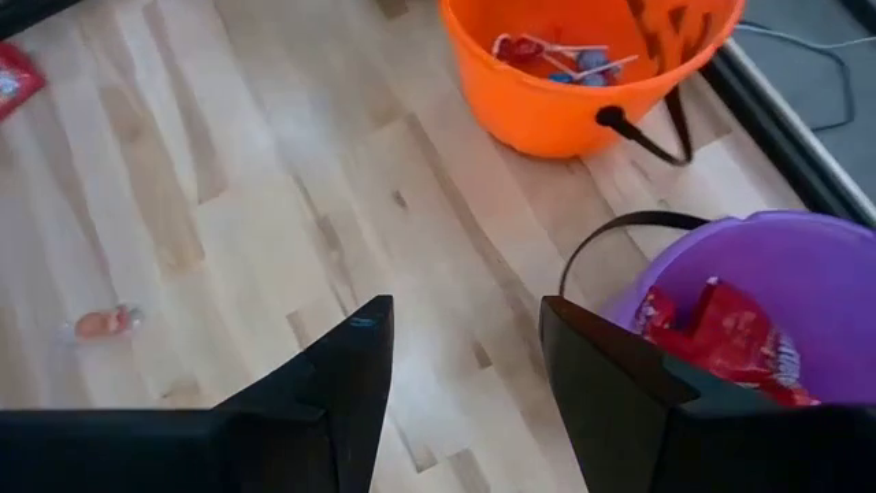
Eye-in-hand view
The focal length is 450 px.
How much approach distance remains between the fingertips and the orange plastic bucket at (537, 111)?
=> Around 18.9 cm forward.
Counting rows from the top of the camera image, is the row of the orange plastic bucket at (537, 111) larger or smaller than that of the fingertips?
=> The row number is smaller for the orange plastic bucket at (537, 111).
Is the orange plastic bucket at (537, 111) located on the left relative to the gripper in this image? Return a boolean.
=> false
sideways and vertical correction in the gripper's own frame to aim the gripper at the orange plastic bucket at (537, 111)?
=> Move 5.1 cm right and 3.5 cm up.
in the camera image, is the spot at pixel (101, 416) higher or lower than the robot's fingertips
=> In the camera image, the spot at pixel (101, 416) appears lower than the robot's fingertips.
